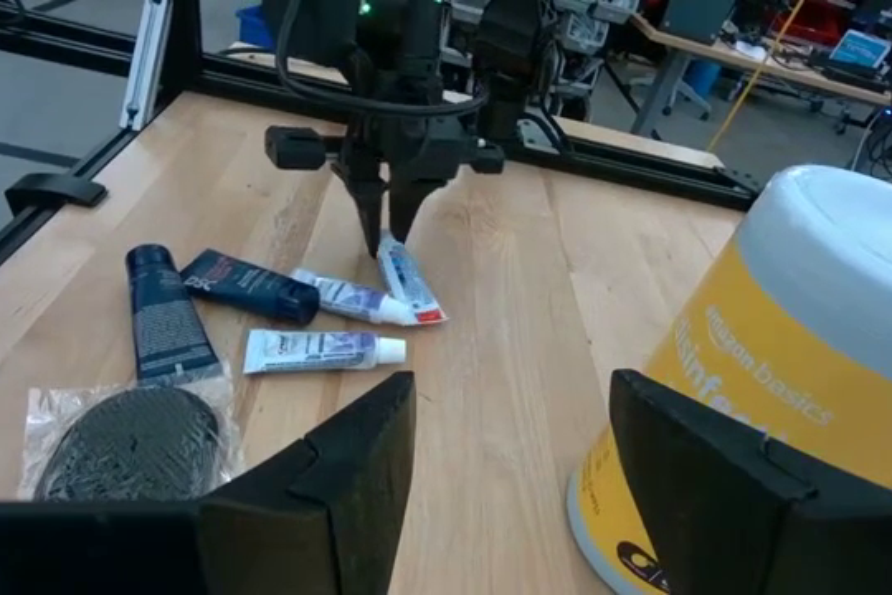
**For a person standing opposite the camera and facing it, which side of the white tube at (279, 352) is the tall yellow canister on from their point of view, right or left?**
left

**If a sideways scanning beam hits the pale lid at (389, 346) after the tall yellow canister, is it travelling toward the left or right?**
left

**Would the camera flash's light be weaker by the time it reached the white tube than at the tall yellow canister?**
yes

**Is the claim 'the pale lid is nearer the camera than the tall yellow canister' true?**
no

